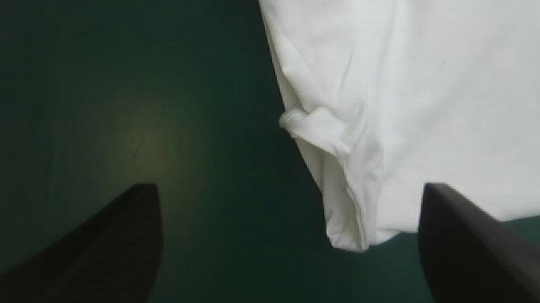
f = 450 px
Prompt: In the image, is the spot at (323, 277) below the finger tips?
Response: Yes

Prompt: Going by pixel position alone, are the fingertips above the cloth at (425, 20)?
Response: No

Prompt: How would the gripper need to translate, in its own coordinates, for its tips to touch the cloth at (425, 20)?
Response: Right by 80 millimetres; up by 19 millimetres; forward by 163 millimetres

